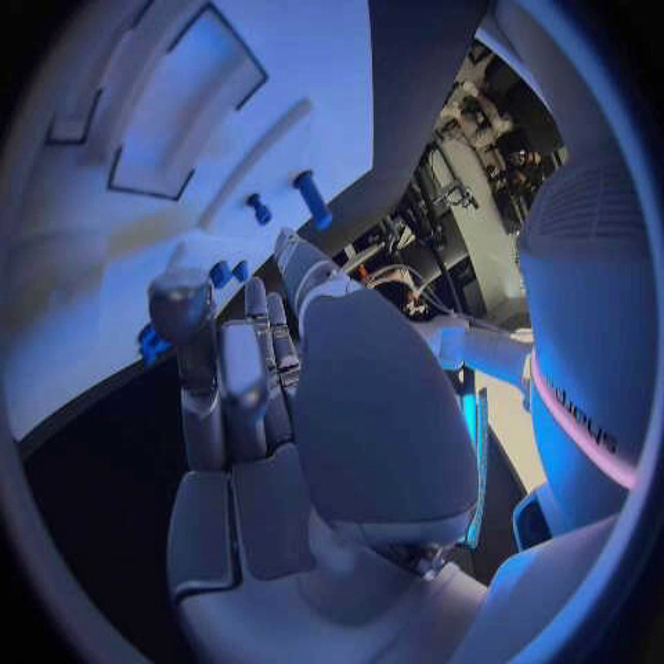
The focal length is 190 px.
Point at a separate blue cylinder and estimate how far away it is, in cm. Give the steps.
Pixel: (305, 183)
Edges: (300, 173), (325, 227)
Apparent size = sqrt((325 - 300)^2 + (227 - 173)^2) = 60 px
True size: about 4.7 cm
Distance = focal length * true size / apparent size = 190 * 4.7 / 60 = 14.9 cm
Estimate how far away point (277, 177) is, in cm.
13.1
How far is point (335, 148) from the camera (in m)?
0.145
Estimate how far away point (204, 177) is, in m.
0.086
